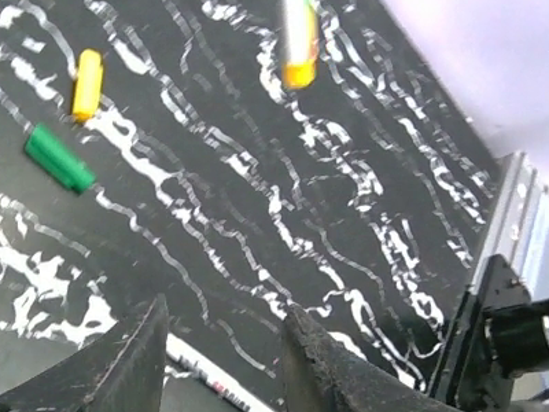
Operator: Which should a helper touch first if told to work through the objects from left to right in this photo, the green cap at (43, 149) or the yellow cap at (299, 74)?
Robot: the green cap
Operator: With focus locked on the green cap at (43, 149), does the yellow cap at (299, 74) sit in front of the focus or behind the focus?
Robot: in front of the focus
Operator: Starting from the centre of the picture, which direction leads toward the green cap at (43, 149), left or right?
Robot: left
Operator: Suppose you skip the green cap at (43, 149) except when it is nearer the camera than the yellow cap at (299, 74). Do you skip the green cap at (43, 149)?
Robot: yes
